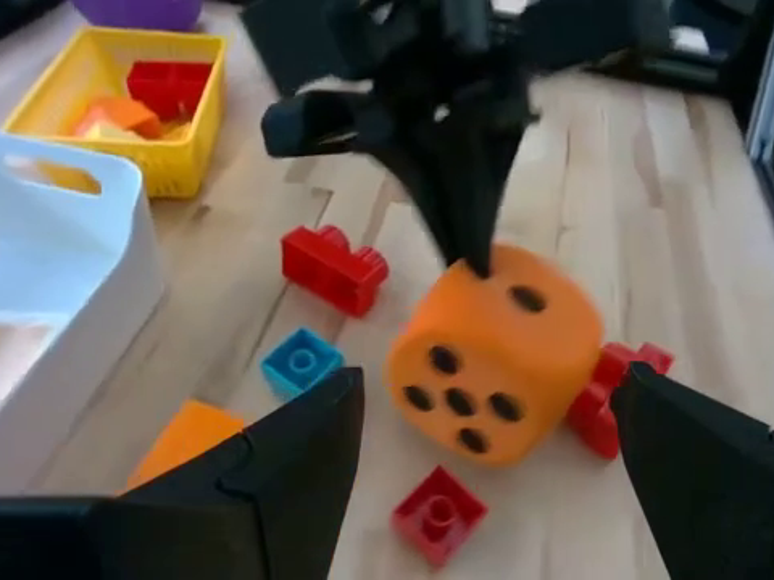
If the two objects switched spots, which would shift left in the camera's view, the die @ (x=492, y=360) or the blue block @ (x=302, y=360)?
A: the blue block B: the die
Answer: B
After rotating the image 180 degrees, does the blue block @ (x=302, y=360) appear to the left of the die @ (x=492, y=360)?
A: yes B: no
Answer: B
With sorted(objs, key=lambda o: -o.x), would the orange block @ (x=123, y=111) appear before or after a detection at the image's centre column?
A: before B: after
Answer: B
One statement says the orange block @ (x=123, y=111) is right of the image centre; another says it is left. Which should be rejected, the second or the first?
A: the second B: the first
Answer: B
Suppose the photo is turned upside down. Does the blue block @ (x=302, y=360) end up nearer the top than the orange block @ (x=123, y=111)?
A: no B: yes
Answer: B
